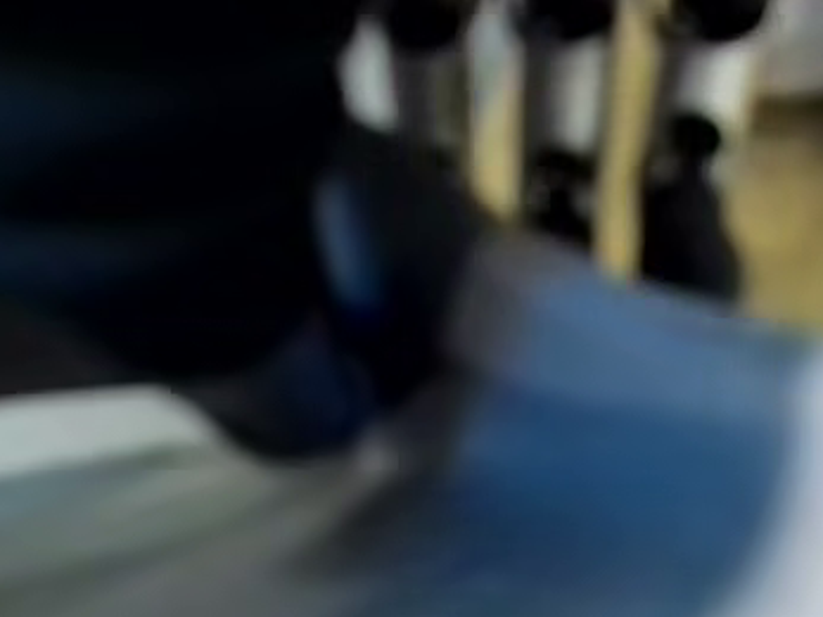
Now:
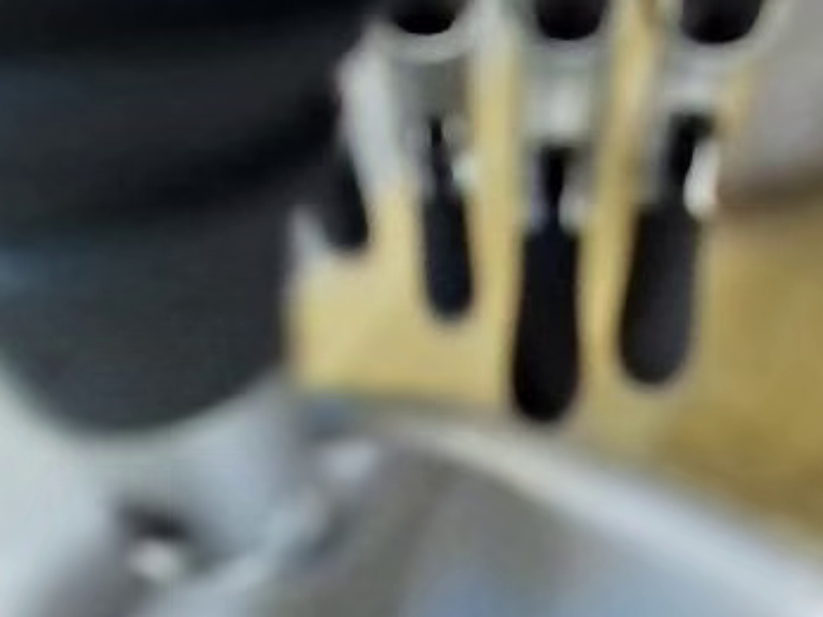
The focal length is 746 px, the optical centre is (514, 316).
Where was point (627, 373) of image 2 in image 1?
moved
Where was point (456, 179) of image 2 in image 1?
moved
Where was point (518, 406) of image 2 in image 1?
moved
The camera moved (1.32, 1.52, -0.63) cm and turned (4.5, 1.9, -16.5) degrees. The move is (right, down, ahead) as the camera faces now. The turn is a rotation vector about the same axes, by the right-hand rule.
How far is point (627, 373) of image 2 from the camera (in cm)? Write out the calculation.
Match in image 1: it moved, so can't triangulate
Estimated depth ~ 13.2 cm
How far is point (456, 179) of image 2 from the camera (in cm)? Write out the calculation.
Match in image 1: it moved, so can't triangulate
Estimated depth ~ 13.5 cm
